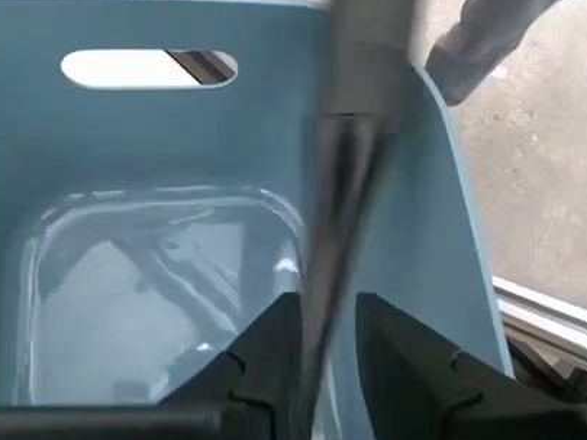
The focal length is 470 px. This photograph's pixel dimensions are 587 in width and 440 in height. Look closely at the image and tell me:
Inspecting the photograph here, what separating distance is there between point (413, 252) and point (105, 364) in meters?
0.153

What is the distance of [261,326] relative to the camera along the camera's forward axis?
0.085 metres

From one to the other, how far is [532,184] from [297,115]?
131.0cm

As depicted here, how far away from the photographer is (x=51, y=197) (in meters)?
0.225

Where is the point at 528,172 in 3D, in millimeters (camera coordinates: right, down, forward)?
(662, -132, 1330)

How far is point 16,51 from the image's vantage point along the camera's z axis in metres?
0.152

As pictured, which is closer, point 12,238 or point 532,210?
point 12,238

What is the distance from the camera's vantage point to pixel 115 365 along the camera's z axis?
220 millimetres

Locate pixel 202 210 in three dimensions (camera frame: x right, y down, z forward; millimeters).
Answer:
(-48, -5, 248)

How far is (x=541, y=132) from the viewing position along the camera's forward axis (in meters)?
1.384

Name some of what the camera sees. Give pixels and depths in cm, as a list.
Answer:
- slim grey handle (360, 103): 14.4 cm

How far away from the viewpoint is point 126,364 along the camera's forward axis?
8.70 inches

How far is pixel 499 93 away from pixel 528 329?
4.467 feet

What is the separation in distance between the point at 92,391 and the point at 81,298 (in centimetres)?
4.4

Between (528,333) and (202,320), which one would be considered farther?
(202,320)

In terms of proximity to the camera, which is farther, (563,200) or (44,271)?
(563,200)

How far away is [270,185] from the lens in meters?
0.250

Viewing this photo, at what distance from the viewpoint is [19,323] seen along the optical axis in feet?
0.710
